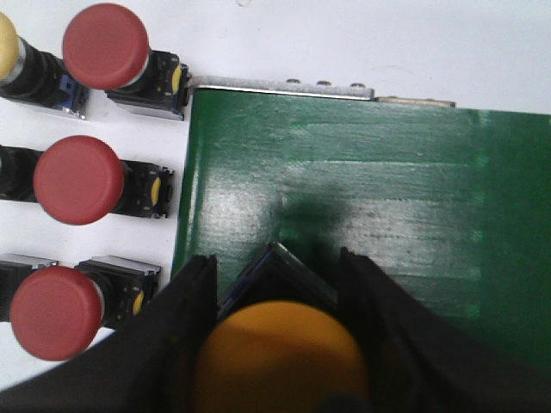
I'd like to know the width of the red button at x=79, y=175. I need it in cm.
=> About 3.8 centimetres, judging by the image.
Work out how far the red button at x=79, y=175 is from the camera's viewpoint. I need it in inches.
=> I'd estimate 7.0 inches.
